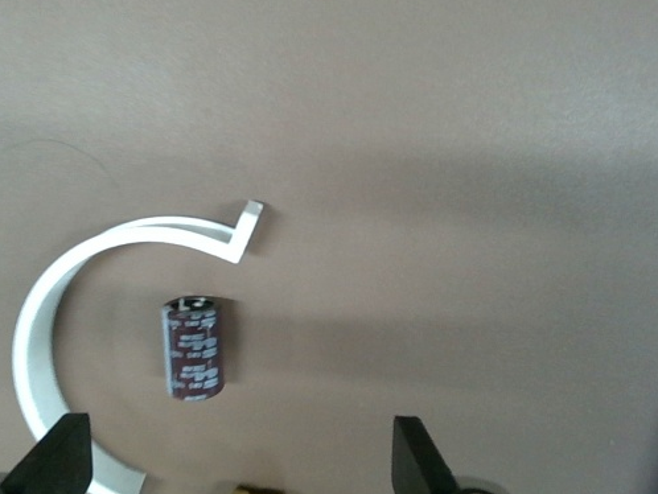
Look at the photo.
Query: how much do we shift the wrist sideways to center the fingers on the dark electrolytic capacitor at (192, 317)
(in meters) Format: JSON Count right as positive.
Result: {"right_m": -0.029}
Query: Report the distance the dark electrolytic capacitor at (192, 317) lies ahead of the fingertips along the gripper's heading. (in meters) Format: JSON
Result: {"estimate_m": 0.084}
